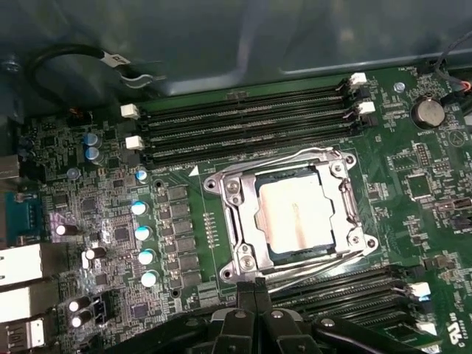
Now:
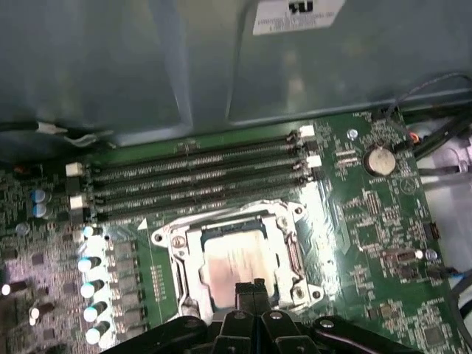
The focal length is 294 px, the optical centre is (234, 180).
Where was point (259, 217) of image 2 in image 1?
[313, 165]
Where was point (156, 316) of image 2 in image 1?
[209, 264]
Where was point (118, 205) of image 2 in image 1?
[169, 151]
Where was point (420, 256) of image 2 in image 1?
out of view
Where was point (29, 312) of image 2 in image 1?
[82, 255]
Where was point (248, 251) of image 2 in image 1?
[304, 197]
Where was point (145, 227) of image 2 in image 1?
[197, 174]
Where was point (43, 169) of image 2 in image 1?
[93, 116]
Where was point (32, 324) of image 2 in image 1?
[85, 267]
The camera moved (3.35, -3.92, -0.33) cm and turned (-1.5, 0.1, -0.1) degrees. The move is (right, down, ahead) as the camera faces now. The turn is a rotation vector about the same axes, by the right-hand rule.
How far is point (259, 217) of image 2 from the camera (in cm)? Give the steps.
Same point in image 1: (313, 165)
Lens distortion: small
Without the rotation = (313, 165) rotated by (1.5, -0.1, 0.1) degrees = (313, 157)
Parallax in y = 157 - 217 = -60 px
Pixels from centre = 157 - 180 = -23 px
Depth = (focal length * move down - pixels from centre * move ahead) / parallax = (294 * (-3.92) - (-23) * (-0.33)) / (-60) = (-1152.48 - 7.59) / (-60) = -1160.07 / (-60) = 19.3 cm
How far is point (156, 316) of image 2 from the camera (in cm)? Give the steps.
Same point in image 1: (209, 264)
Lens distortion: small
Without the rotation = (209, 264) rotated by (1.5, -0.1, 0.1) degrees = (209, 256)
Parallax in y = 256 - 316 = -60 px
Pixels from centre = 256 - 180 = 76 px
Depth = (focal length * move down - pixels from centre * move ahead) / parallax = (294 * (-3.92) - 76 * (-0.33)) / (-60) = (-1152.48 - (-25.08)) / (-60) = -1127.4 / (-60) = 18.8 cm
